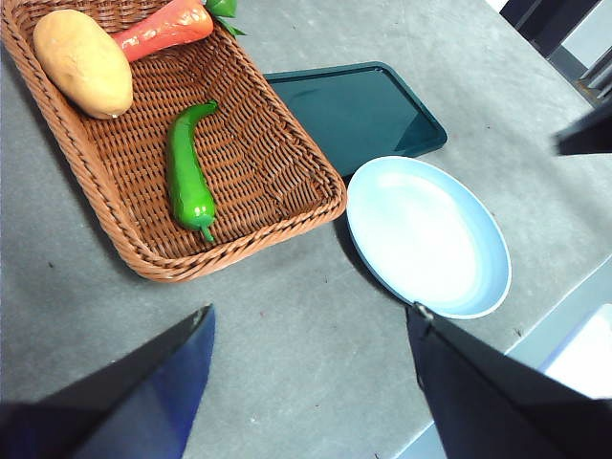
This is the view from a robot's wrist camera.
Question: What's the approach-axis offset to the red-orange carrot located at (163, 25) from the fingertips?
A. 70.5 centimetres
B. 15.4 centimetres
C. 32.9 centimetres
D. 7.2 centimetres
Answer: C

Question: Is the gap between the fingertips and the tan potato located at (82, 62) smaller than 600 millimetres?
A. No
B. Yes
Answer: B

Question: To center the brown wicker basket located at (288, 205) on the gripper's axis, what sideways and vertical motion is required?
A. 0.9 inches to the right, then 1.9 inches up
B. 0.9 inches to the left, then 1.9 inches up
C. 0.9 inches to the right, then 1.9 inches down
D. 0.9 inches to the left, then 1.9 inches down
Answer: D

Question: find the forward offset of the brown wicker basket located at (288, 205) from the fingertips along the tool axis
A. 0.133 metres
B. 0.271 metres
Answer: B

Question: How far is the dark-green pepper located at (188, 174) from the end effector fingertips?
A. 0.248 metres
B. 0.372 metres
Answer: A

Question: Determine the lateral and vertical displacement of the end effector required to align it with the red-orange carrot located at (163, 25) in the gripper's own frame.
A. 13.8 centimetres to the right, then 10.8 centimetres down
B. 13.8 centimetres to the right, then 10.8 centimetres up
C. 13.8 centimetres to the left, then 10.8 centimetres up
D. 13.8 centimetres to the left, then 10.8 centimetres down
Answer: C

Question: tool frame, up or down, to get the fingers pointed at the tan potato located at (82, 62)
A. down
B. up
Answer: B

